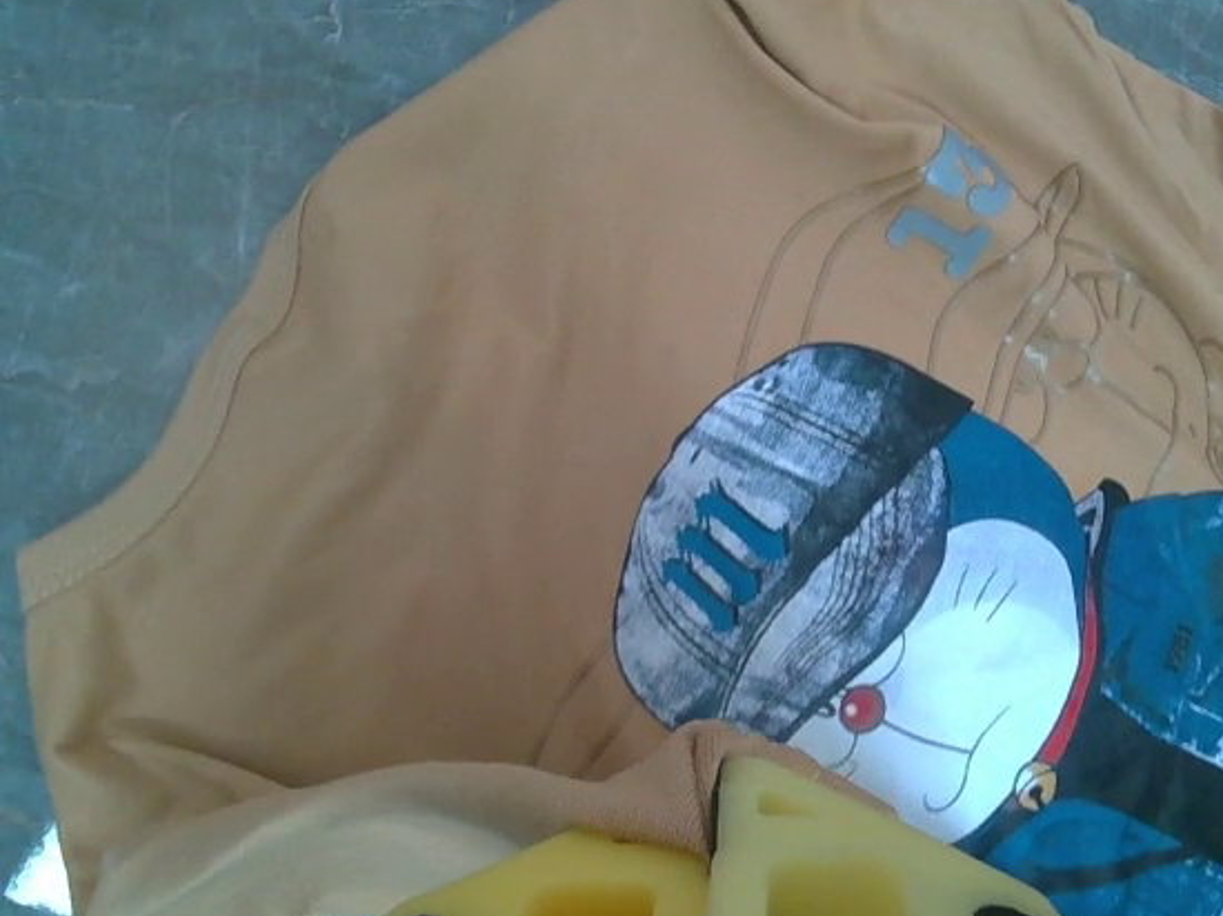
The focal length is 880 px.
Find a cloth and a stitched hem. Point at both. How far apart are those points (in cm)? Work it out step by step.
Cloth: pixel (570, 452), depth ≈ 25.1 cm
Stitched hem: pixel (96, 536), depth ≈ 22.5 cm
Gap across the image ≈ 12.1 cm
Depth gap = 25.1 - 22.5 = 2.6 cm
Total distance = √(gap across the image² + depth gap²) = √(12.1² + 2.6²) = 12.4 cm
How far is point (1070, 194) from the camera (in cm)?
28.7
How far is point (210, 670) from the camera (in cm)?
23.0
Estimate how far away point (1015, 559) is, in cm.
27.8
